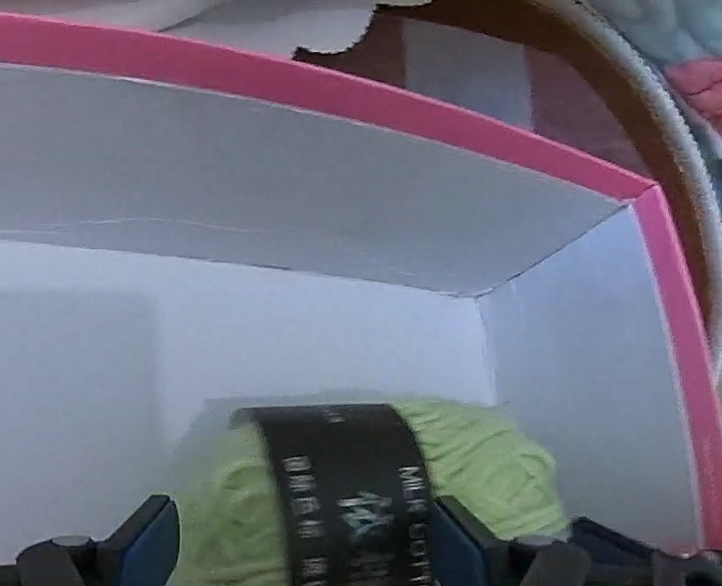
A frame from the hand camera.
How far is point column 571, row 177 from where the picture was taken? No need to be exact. Roughly 20 cm from the viewpoint.
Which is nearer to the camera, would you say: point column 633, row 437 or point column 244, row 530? It's point column 244, row 530.
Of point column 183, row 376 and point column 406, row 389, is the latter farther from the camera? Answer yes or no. yes
